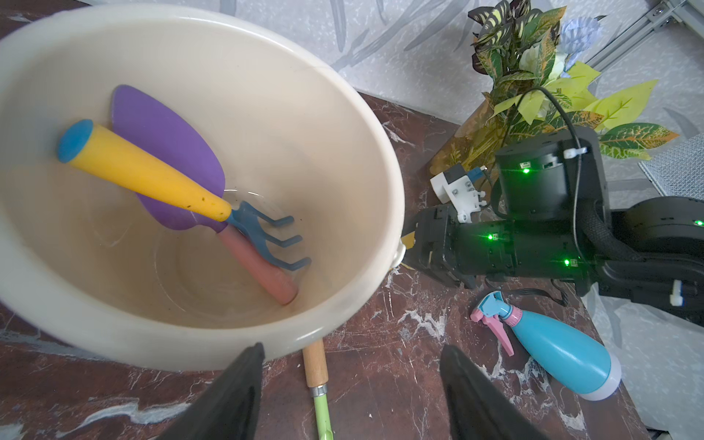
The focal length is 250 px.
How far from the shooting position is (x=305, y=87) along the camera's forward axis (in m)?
0.212

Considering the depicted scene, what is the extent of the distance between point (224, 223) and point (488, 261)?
0.826 ft

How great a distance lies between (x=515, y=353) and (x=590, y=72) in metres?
0.426

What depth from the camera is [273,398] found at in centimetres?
24.5

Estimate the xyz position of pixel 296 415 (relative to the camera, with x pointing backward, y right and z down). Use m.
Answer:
(-0.248, -0.054, 0.185)

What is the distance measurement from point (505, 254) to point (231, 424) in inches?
9.54

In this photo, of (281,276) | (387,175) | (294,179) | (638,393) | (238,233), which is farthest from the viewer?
(638,393)

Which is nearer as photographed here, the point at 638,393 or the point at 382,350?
the point at 382,350

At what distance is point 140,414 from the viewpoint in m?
0.202

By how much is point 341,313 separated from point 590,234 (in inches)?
7.75

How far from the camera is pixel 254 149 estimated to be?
268 millimetres

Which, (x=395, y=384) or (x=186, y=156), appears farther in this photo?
(x=395, y=384)

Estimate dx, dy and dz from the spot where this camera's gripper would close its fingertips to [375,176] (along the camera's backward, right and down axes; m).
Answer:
(-0.104, 0.020, -0.083)

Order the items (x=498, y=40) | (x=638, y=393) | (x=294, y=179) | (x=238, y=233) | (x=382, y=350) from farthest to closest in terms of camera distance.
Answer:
(x=638, y=393) > (x=498, y=40) > (x=382, y=350) > (x=294, y=179) > (x=238, y=233)

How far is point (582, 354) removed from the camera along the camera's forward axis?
372mm

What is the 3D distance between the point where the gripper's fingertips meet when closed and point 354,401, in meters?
0.228

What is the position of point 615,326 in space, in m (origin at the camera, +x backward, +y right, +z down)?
(-0.567, 0.613, 0.232)

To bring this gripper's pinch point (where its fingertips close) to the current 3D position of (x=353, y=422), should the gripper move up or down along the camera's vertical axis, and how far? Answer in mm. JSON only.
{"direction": "down", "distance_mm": 156}

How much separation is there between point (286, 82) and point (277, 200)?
0.142m

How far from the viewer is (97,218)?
14.8 cm

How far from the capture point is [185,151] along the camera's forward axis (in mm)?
196

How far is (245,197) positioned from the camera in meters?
0.308

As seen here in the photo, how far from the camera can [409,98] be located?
0.620 metres

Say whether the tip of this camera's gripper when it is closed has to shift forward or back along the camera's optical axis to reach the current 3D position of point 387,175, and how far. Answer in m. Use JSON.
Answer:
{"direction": "forward", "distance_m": 0.090}

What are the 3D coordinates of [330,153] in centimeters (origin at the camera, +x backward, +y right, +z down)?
(-24.3, -1.9, -6.0)

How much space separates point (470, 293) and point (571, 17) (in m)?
0.591

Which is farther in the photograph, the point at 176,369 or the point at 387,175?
the point at 387,175
